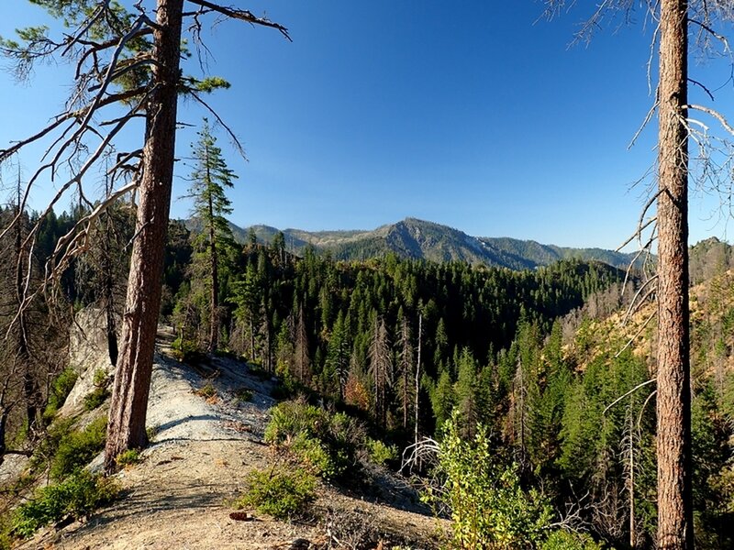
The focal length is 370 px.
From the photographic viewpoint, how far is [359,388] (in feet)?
132

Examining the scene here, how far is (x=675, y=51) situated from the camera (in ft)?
11.5

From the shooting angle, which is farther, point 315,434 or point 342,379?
point 342,379

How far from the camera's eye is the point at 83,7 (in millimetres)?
4688

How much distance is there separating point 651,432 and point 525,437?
32.7 feet

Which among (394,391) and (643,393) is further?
(394,391)

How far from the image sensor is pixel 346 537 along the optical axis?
368cm

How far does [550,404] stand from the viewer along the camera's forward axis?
43938mm

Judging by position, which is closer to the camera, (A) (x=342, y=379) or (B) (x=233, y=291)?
(B) (x=233, y=291)

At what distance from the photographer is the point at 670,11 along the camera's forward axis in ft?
11.7

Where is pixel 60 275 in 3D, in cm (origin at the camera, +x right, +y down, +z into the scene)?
(-357, 1, 427)

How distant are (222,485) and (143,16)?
5.85 m

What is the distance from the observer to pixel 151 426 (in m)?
8.33

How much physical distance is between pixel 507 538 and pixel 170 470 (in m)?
5.24

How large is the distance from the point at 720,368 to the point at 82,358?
68116mm

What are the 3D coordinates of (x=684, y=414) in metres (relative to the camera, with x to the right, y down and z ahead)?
(3.02, 1.33, 3.48)

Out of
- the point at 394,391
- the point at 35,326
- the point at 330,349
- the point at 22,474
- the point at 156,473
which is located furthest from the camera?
the point at 330,349

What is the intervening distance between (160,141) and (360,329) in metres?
63.9

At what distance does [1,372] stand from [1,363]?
1.04 meters

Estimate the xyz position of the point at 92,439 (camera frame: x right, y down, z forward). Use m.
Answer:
(-5.89, 3.53, 7.87)

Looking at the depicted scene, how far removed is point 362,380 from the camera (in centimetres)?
5016

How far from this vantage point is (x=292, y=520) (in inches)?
161

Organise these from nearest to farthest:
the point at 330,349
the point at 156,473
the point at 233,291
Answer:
the point at 156,473 < the point at 233,291 < the point at 330,349
